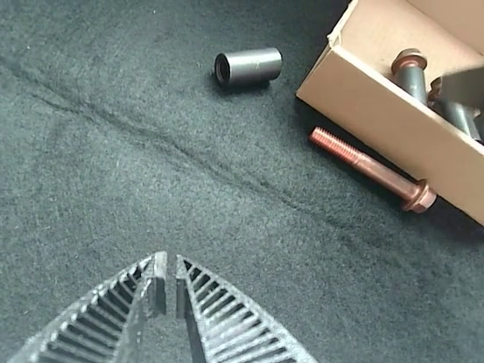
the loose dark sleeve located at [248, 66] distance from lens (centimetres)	21.5
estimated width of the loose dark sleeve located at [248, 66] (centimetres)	2.0
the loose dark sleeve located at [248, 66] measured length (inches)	1.5
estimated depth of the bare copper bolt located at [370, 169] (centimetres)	22.3
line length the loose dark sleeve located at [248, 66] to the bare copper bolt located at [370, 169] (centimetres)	8.9
